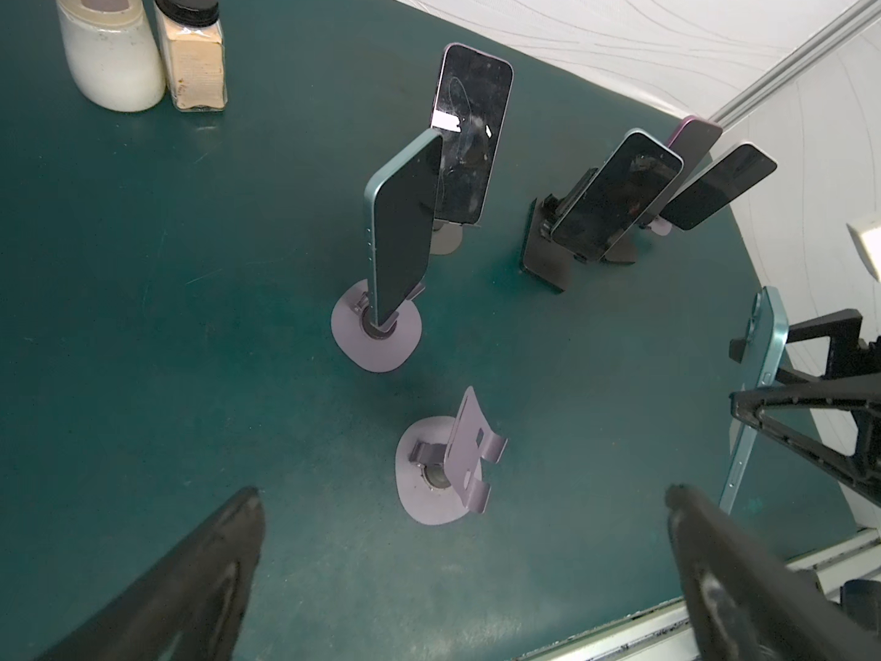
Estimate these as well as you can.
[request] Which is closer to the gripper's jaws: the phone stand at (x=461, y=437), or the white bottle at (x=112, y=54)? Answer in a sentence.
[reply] Closest is the phone stand.
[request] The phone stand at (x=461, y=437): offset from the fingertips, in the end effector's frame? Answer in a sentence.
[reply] Move the gripper 0.1 cm right, 13.5 cm down and 15.0 cm forward.
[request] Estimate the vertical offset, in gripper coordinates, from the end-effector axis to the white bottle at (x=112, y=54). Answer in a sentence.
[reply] Shift 8.8 cm up.
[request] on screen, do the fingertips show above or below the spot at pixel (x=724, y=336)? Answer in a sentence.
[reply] The fingertips appear below the spot at pixel (x=724, y=336) in the photo.
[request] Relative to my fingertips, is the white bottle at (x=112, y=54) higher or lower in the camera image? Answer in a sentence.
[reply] The white bottle at (x=112, y=54) is higher in the camera image.
